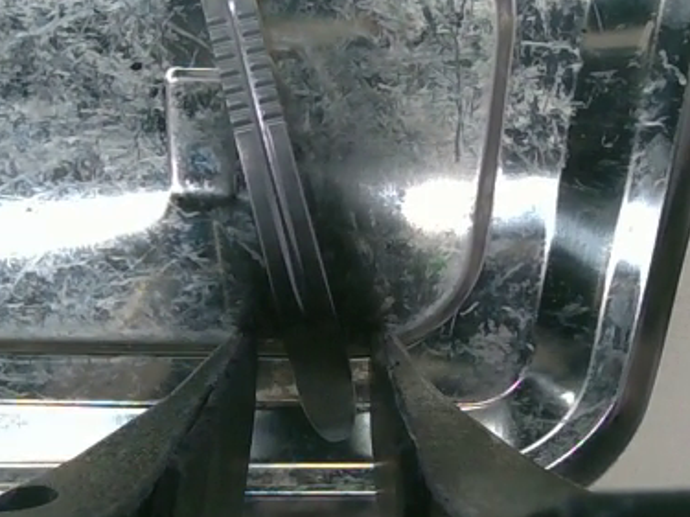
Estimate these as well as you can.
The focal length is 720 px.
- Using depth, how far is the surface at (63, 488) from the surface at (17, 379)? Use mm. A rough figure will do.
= 83
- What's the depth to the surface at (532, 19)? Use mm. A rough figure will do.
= 127
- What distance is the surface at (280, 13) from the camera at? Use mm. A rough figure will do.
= 124
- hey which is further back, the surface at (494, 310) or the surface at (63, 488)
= surface at (494, 310)
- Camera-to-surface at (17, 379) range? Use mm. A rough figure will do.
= 150
